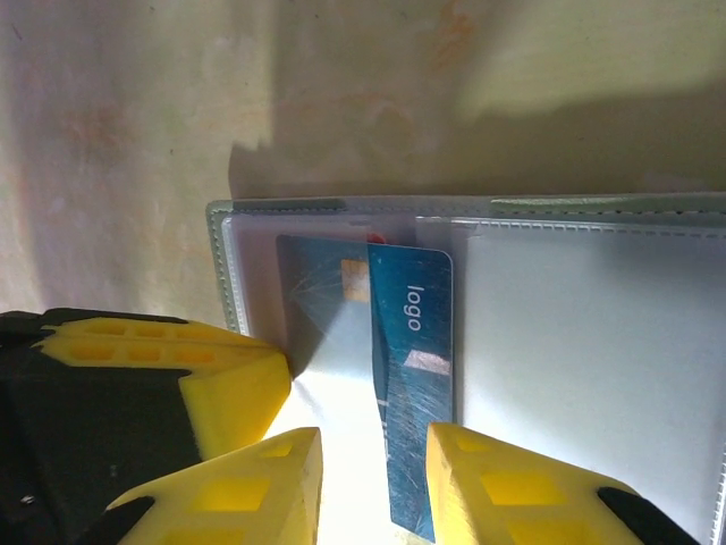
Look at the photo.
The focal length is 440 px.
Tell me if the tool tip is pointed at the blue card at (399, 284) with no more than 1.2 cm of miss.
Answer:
No
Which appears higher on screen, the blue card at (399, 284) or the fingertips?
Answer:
The blue card at (399, 284)
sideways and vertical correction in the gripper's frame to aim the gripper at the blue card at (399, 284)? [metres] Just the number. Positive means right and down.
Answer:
[0.006, -0.025]
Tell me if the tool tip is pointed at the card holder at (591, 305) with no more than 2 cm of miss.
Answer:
No
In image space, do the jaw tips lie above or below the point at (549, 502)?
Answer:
Above
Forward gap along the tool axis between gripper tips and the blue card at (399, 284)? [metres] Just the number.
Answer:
0.027
